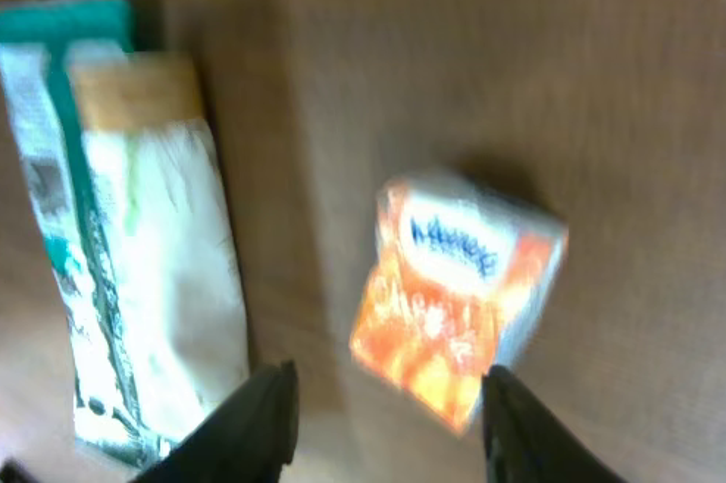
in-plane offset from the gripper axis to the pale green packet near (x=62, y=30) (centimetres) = left: 16.4; up: 5.8
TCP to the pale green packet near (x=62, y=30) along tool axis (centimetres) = 19.0
